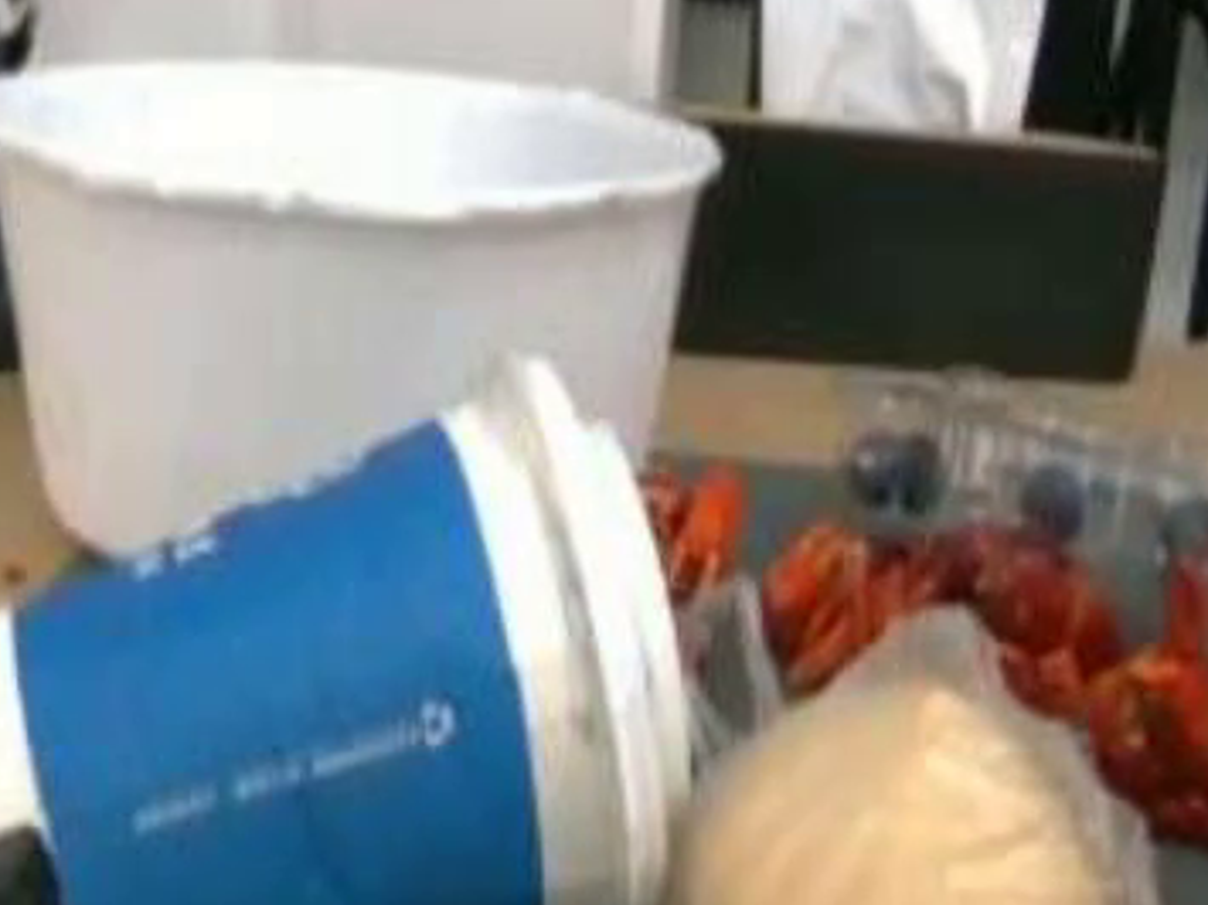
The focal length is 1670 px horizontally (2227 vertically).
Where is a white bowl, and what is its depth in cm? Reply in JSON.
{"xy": [277, 260], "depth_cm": 41.4}
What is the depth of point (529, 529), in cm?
28.9
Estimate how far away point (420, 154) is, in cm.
60.1
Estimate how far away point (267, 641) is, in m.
0.283
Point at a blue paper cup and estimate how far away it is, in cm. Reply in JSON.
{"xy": [355, 736], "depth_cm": 28.1}
